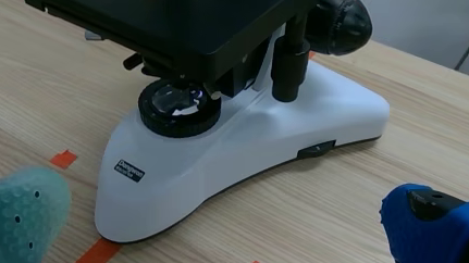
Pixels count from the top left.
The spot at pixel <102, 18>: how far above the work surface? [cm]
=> 18.3 cm
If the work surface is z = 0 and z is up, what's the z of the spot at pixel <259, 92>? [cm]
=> 7.0 cm
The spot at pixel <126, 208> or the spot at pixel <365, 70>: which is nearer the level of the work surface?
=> The spot at pixel <365, 70>
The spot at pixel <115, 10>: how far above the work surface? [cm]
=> 18.6 cm
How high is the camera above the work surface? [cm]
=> 30.4 cm
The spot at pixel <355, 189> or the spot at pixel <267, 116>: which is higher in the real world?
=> The spot at pixel <267, 116>
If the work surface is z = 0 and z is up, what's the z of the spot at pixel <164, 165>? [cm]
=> 6.2 cm
